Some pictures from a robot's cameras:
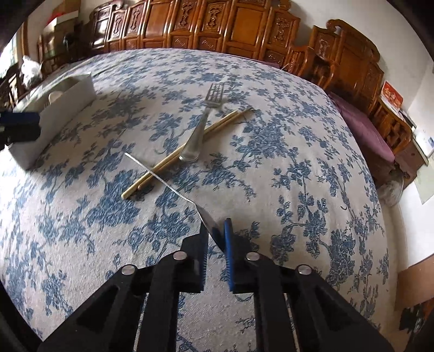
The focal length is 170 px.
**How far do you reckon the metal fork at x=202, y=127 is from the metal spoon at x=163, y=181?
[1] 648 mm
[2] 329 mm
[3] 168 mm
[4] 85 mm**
[4] 85 mm

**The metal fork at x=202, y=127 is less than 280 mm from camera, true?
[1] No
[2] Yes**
[2] Yes

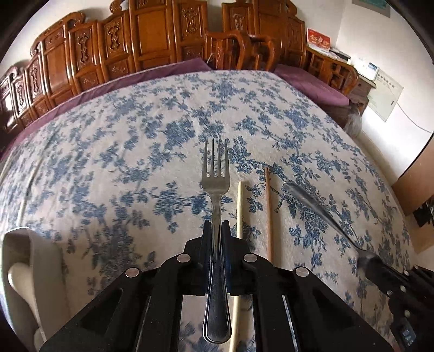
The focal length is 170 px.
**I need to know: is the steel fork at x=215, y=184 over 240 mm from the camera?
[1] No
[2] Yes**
[1] No

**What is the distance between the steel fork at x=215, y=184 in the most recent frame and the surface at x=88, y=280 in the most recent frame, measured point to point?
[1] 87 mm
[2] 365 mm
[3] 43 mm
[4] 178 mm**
[4] 178 mm

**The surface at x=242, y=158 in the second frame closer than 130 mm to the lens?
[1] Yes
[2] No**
[2] No

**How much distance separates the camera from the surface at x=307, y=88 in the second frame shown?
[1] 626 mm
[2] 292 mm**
[1] 626 mm

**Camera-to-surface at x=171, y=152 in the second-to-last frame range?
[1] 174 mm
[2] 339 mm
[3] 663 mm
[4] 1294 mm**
[1] 174 mm

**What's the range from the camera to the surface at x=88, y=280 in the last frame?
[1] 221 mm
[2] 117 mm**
[2] 117 mm

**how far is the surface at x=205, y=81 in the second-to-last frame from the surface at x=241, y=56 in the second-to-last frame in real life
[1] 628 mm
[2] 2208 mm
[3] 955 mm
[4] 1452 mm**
[3] 955 mm

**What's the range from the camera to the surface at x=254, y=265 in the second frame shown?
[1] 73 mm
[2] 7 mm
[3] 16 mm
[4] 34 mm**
[1] 73 mm

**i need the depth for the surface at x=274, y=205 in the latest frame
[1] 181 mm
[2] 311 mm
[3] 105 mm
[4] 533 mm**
[1] 181 mm

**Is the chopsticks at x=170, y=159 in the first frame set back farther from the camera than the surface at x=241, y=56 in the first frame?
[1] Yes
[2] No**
[2] No

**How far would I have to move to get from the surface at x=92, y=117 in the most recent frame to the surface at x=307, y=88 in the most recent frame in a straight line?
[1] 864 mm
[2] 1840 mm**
[1] 864 mm

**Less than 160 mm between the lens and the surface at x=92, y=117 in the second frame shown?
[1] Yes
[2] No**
[2] No

